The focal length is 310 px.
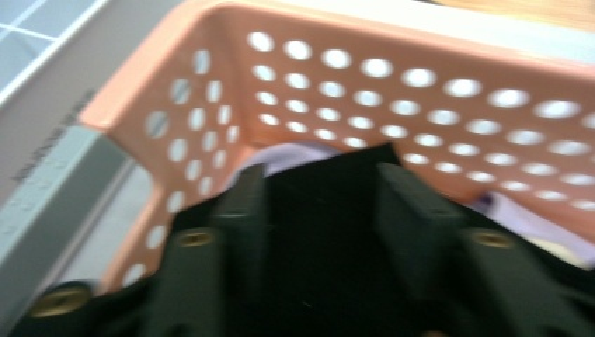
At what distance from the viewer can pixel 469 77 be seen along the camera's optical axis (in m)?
0.101

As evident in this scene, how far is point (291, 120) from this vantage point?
0.150 m

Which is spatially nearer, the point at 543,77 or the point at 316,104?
the point at 543,77

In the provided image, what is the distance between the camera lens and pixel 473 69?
9.8 centimetres

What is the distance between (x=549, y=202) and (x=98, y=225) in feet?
0.711

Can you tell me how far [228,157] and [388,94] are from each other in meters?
0.082

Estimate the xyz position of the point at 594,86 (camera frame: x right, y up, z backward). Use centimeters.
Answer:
(8.9, 2.5, -9.0)

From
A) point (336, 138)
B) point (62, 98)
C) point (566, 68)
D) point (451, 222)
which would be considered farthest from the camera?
point (336, 138)

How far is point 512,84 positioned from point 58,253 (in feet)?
0.465

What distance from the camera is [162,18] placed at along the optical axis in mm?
149

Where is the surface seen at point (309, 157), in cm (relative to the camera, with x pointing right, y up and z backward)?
(0.7, 0.6, -15.6)

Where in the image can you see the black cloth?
[319, 211]

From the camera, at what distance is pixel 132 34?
0.441 ft

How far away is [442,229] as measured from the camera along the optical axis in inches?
2.73

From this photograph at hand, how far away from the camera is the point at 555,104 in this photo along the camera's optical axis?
0.323ft

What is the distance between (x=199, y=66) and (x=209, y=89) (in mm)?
12

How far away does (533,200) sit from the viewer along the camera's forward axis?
5.45 inches

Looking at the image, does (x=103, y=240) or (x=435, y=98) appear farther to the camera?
(x=103, y=240)
